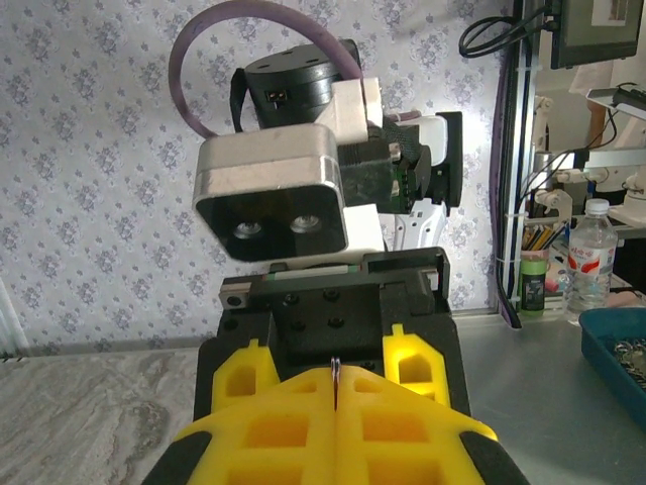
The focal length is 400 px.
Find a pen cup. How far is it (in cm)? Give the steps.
Pixel: (532, 260)
Edges: (530, 314), (535, 251)
Size in the image = √((535 - 530)² + (314 - 251)²) = 63 px
Actual size ≈ 12.2 cm
Depth = focal length × actual size / size in the image = 400 × 12.2 / 63 = 77.5 cm
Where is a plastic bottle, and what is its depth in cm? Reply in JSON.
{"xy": [593, 239], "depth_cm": 65.1}
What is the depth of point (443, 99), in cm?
66.7
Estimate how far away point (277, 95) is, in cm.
18.0
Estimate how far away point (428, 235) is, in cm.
48.7
